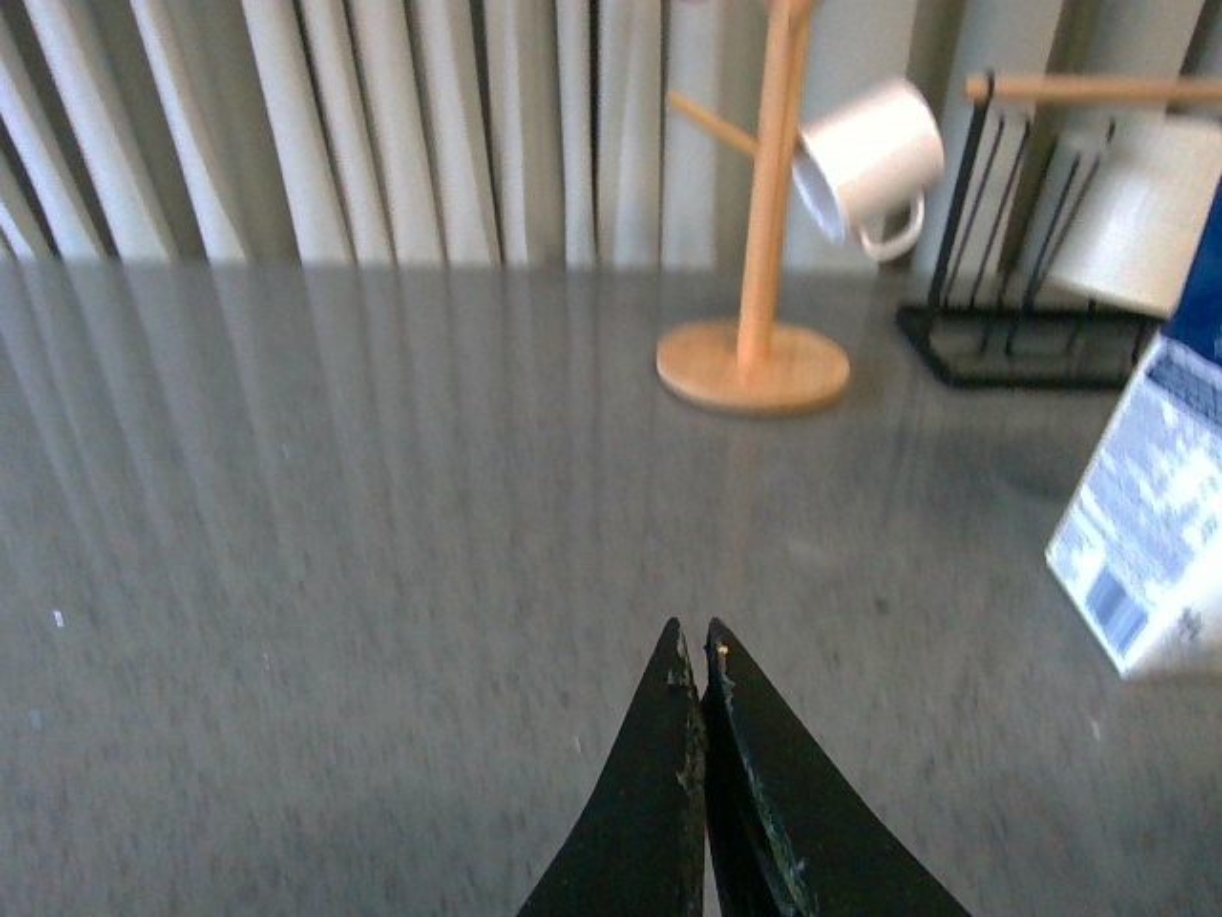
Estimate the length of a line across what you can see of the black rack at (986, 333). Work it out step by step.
Real size: about 14.4 cm
Opposite edges: (1003, 386), (1089, 155)
Apparent size = sqrt((1089 - 1003)^2 + (386 - 155)^2) = 246 px
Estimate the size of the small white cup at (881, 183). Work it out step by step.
Real size: about 9.2 cm
Opposite edges: (841, 109), (913, 241)
Apparent size = sqrt((913 - 841)^2 + (241 - 109)^2) = 150 px
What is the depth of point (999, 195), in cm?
62.5
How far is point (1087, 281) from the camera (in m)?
0.45
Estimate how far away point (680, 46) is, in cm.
59.7
